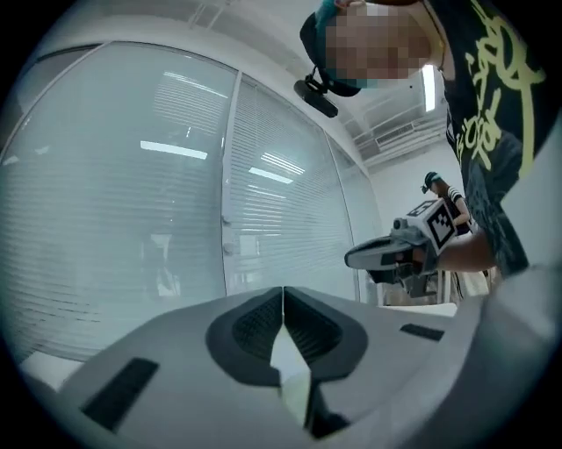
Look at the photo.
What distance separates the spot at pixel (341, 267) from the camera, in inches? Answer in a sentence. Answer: Along the camera's viewing axis, the spot at pixel (341, 267) is 32 in out.
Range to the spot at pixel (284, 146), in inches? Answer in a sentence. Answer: The spot at pixel (284, 146) lies at roughly 28 in from the camera.
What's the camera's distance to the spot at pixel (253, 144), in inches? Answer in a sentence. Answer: The depth of the spot at pixel (253, 144) is 22 in.
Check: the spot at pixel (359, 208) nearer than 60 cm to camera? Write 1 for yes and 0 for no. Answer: 0
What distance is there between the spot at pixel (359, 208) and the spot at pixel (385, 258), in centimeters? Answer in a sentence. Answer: distance from the spot at pixel (359, 208) to the spot at pixel (385, 258) is roughly 142 cm
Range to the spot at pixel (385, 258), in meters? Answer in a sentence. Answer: Along the camera's viewing axis, the spot at pixel (385, 258) is 0.16 m out.
